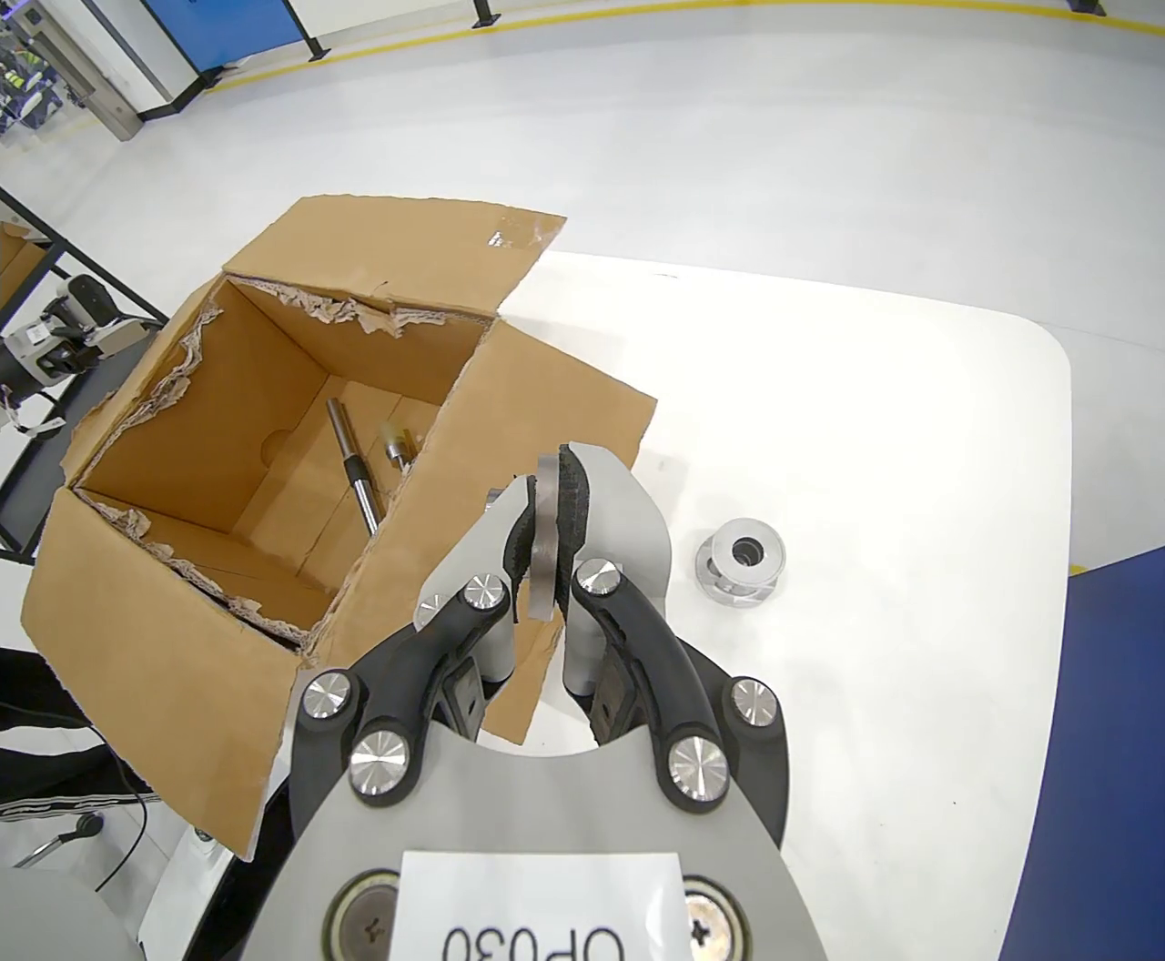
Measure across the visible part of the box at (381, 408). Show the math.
Real size ≈ 47.2 cm
Endpoints: (86, 712), (561, 225)
Size in pixels = √((561 - 86)² + (712 - 225)²) = 680 px
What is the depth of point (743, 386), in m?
0.400
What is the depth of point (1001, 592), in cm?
28.9
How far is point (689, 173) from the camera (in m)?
1.429
